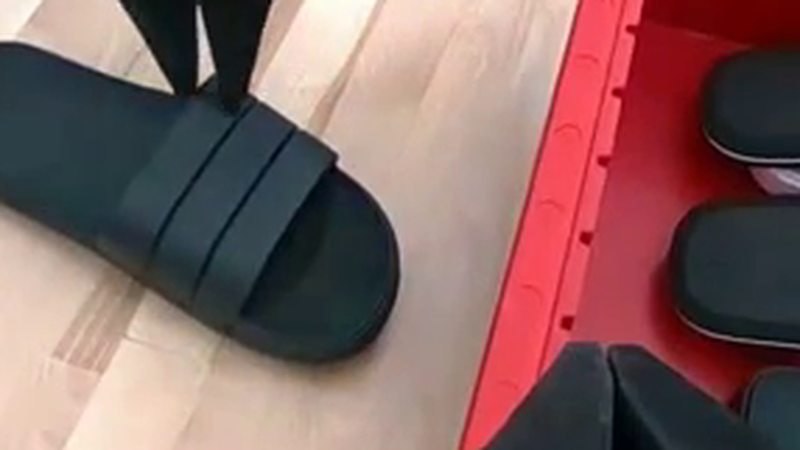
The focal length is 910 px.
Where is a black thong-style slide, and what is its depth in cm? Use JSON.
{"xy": [183, 185], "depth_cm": 42.7}
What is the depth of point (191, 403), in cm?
43.7
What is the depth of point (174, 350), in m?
0.448
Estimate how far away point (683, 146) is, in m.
0.554
